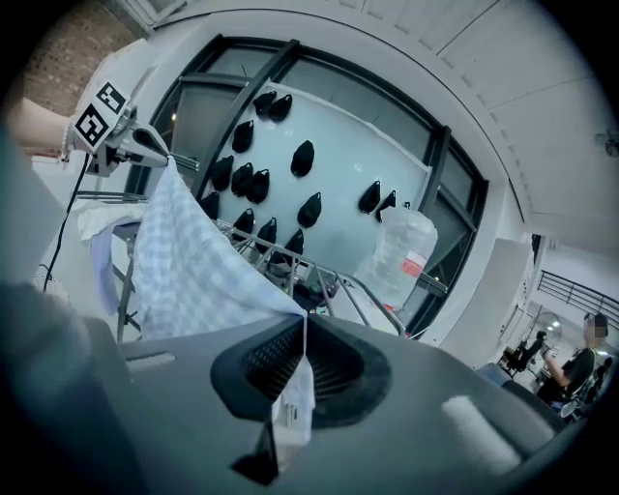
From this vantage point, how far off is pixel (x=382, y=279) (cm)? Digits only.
58.4
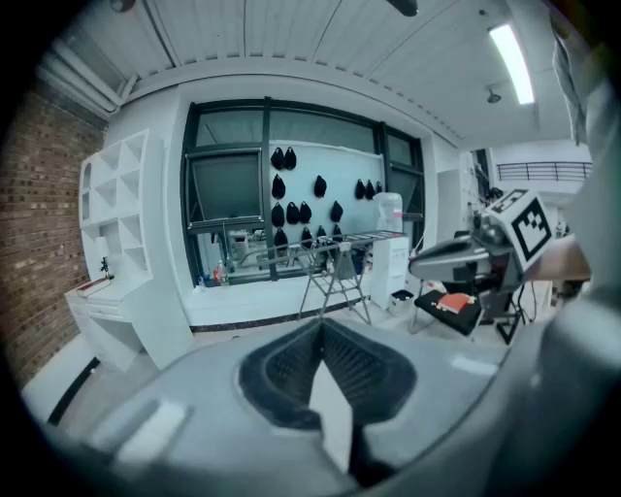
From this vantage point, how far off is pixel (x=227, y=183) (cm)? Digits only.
142.2
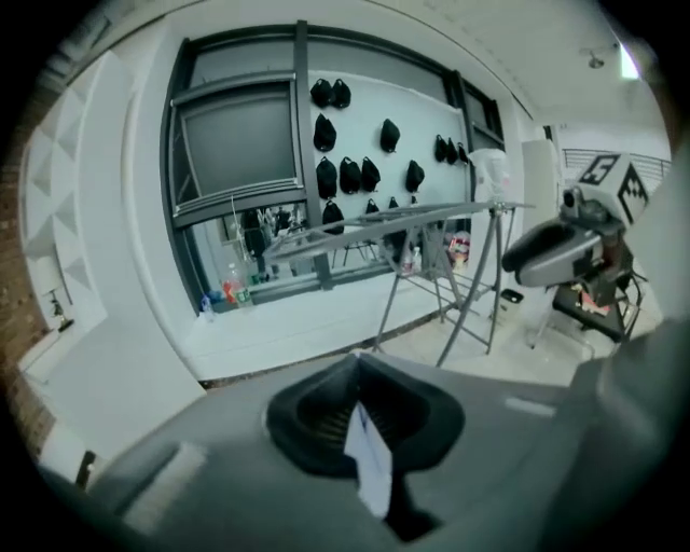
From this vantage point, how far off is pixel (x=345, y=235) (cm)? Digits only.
25.6
